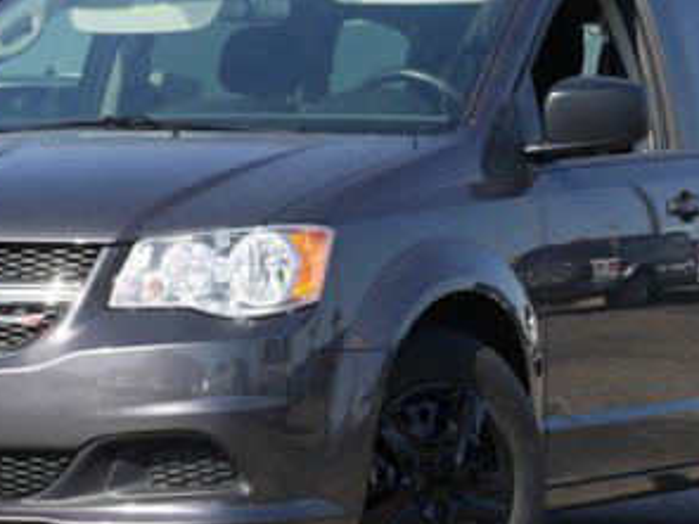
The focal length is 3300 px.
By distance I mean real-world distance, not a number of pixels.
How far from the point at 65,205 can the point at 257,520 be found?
0.85 m

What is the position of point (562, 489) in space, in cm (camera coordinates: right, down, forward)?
(55, 59, 855)

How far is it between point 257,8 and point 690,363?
5.14 ft

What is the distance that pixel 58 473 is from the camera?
24.8 feet

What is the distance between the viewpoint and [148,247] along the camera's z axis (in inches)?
295

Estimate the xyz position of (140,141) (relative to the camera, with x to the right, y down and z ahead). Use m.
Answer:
(-0.52, -0.30, 8.20)

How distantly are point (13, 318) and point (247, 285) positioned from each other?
539mm

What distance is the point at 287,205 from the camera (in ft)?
25.1

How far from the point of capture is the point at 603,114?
8.45m

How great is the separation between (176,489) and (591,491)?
158cm

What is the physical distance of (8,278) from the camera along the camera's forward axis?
7.53 meters

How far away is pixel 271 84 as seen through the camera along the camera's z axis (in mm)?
8584

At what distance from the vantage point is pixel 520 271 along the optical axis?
8.33 metres

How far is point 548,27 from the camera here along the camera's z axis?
8.91 meters

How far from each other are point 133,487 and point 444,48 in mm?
1715

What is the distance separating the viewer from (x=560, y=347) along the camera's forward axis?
8.51m

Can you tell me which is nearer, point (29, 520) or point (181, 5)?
point (29, 520)

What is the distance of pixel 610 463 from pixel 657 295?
51cm

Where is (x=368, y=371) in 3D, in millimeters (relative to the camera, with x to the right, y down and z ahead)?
(44, 253, 7669)

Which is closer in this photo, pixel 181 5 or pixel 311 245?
pixel 311 245

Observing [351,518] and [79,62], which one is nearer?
[351,518]
